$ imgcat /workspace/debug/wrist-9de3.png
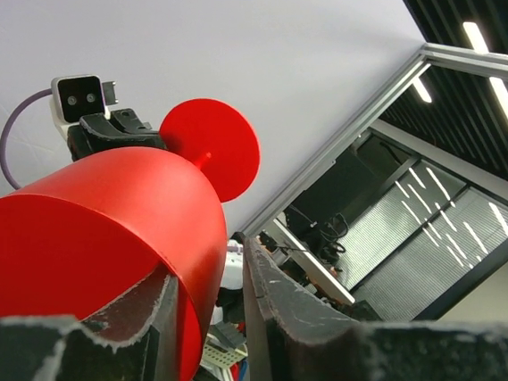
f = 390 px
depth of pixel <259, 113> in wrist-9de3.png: 80.5 centimetres
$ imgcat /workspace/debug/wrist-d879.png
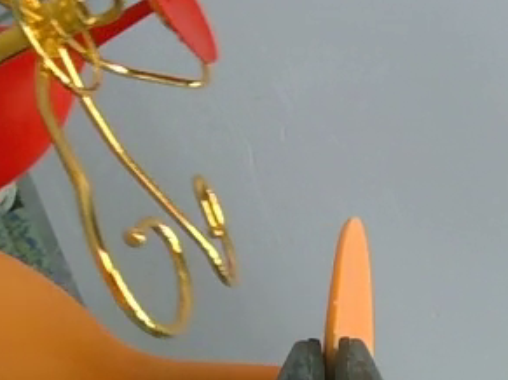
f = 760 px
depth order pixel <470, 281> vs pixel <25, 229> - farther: Pixel <470, 281>
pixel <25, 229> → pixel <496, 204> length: 49.5 centimetres
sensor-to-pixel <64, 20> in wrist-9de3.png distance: 61.2 centimetres
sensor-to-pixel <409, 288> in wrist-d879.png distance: 84.8 centimetres
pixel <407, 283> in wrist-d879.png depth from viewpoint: 84.8 centimetres
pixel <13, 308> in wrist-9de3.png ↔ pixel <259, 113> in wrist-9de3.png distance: 70.5 centimetres
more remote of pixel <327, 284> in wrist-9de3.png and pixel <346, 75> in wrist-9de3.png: Pixel <327, 284> in wrist-9de3.png
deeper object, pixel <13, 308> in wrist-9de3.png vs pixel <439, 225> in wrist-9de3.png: Pixel <439, 225> in wrist-9de3.png
